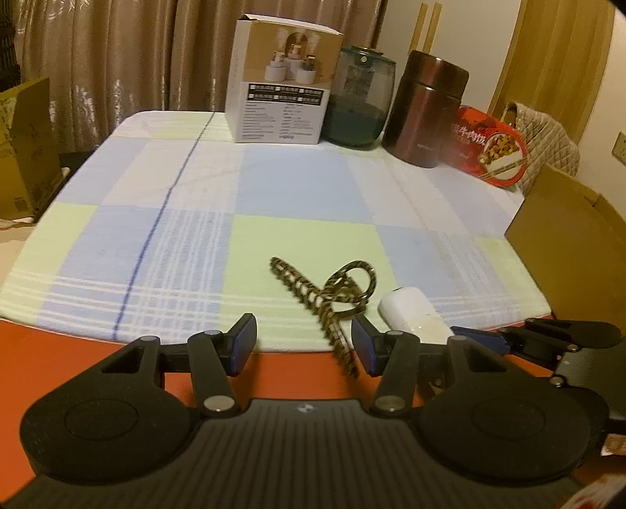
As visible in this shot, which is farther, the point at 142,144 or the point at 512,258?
the point at 142,144

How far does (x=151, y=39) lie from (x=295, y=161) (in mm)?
1135

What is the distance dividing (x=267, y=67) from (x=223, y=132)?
12.9 cm

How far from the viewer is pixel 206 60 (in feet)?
3.24

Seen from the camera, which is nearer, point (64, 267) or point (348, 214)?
point (64, 267)

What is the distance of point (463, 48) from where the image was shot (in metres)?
0.57

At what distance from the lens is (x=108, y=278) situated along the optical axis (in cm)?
19.1

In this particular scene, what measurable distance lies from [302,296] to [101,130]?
1487 millimetres

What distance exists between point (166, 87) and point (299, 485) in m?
1.39

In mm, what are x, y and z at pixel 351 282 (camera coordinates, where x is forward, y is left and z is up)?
(222, -34, -25)

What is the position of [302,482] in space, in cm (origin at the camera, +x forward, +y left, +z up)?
(3.9, 0.1, -4.1)

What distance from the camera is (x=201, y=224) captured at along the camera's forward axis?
0.843ft

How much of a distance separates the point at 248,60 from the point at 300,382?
0.36 m

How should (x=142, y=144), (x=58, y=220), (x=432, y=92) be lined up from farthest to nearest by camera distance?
(x=432, y=92), (x=142, y=144), (x=58, y=220)

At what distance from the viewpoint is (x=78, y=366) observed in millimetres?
138

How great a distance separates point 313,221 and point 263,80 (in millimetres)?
208

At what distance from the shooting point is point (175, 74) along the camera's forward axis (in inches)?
38.44

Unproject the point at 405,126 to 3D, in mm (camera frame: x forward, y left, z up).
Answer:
(437, -165, 205)

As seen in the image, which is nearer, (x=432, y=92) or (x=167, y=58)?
(x=432, y=92)

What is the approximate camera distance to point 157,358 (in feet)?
0.26

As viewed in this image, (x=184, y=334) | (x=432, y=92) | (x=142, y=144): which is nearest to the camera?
(x=184, y=334)

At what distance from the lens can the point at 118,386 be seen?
58 millimetres

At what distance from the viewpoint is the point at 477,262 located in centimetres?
29.8
